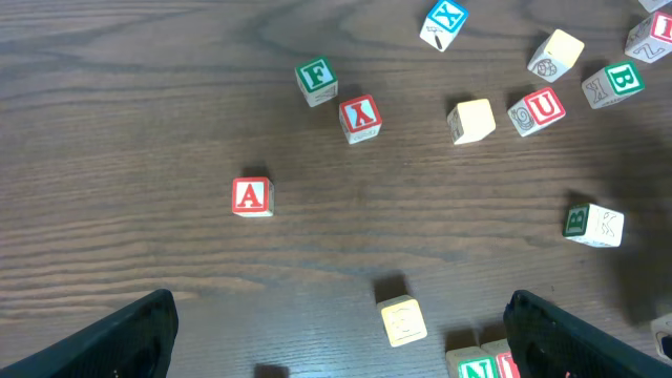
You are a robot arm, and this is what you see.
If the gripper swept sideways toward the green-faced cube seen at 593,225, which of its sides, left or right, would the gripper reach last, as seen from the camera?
Right.

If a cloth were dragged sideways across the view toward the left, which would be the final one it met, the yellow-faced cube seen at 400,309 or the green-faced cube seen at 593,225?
The yellow-faced cube.

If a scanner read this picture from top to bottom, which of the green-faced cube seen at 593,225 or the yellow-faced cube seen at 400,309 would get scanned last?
The yellow-faced cube.

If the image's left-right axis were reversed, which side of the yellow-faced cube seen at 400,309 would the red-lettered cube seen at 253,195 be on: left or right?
Right.

